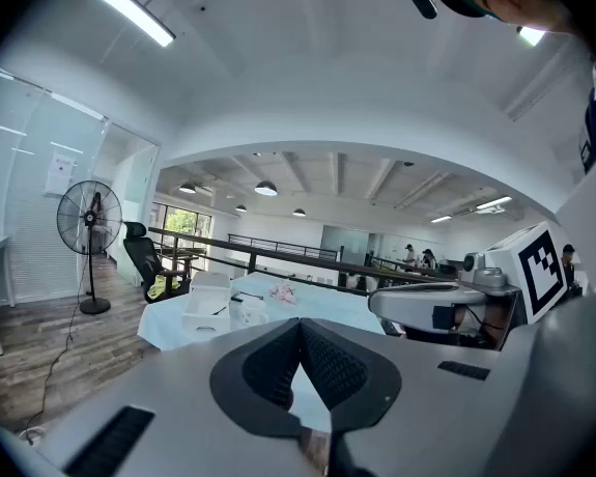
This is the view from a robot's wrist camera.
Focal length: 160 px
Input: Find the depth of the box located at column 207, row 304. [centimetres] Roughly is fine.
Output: Around 63 centimetres.
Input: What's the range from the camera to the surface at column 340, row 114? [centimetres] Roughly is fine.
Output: Its depth is about 142 centimetres.
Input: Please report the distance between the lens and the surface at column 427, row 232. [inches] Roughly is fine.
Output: Approximately 212 inches.
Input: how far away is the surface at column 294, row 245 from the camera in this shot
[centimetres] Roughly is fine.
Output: The depth is 621 centimetres.
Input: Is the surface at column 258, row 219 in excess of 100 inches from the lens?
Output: Yes.
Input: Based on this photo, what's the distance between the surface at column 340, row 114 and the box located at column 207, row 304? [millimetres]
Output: ~2016 millimetres
